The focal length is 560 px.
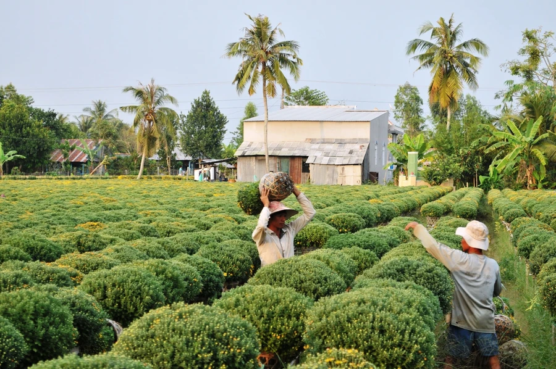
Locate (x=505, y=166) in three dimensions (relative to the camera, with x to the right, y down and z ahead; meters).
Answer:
(13.35, -1.03, 32.84)

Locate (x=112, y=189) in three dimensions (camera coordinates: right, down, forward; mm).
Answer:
(-9528, 303, 32281)

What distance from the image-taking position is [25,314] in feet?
13.9

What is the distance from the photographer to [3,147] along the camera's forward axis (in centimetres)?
5756

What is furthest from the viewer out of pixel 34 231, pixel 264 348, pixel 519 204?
pixel 519 204

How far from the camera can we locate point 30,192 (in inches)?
1067

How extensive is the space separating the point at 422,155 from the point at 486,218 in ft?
56.7

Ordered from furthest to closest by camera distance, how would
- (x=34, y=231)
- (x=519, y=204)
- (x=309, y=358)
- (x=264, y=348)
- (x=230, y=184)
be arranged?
(x=230, y=184)
(x=519, y=204)
(x=34, y=231)
(x=264, y=348)
(x=309, y=358)

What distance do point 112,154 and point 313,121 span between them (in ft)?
110

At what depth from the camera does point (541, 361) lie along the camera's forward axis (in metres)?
6.61

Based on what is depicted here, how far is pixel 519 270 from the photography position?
12289mm

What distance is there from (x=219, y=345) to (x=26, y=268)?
3.31 m

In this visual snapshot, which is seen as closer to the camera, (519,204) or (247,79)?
(519,204)

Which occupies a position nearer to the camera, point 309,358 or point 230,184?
point 309,358

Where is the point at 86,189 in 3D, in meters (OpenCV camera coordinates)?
(-11.01, 0.27, 32.25)

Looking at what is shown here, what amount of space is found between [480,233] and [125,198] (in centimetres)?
2098

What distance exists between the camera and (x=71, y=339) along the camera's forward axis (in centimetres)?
447

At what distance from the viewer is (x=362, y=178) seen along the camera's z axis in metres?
46.1

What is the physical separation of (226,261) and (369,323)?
13.4 ft

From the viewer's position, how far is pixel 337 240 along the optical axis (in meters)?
9.66

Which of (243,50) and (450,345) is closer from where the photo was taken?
(450,345)

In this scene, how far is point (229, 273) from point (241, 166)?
4164cm

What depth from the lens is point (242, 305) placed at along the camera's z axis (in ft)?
16.0
